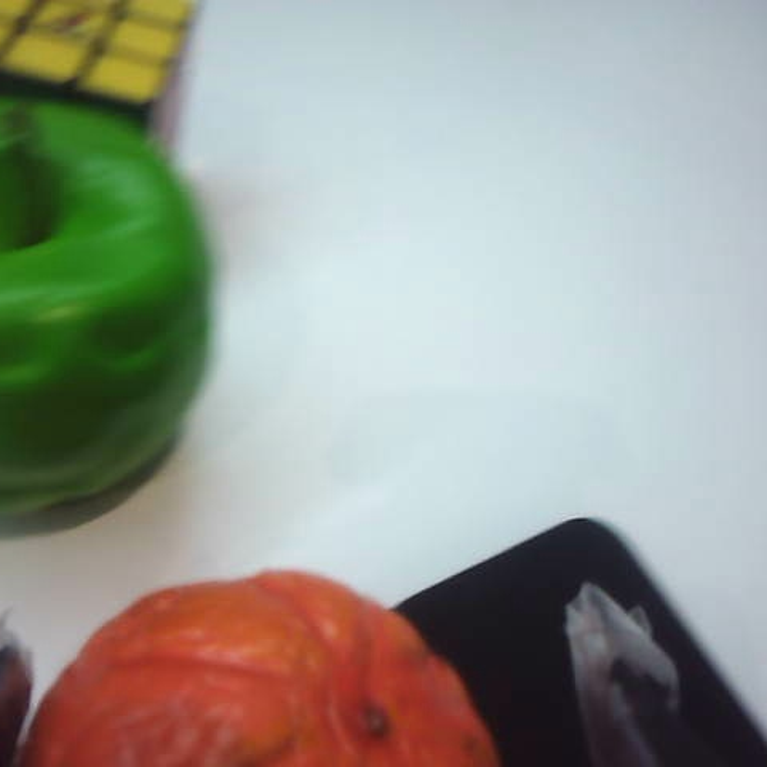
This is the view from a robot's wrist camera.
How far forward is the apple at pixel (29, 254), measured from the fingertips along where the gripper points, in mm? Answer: 58 mm.
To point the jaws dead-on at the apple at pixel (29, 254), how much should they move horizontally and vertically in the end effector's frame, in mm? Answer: 51 mm left; 37 mm up.
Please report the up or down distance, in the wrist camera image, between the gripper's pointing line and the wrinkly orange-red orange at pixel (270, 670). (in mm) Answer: 8 mm up.
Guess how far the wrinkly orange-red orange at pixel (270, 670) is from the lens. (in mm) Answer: 86 mm.
